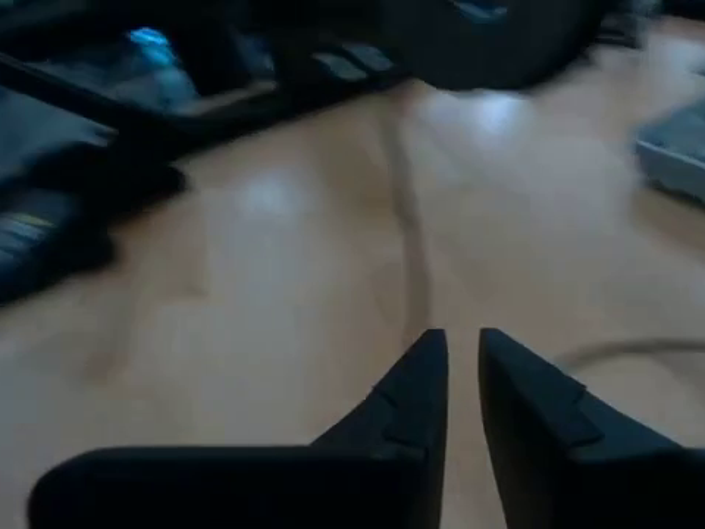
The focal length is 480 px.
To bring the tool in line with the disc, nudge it right.
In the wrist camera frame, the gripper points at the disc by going up.
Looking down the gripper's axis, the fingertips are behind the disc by 5.6 cm.
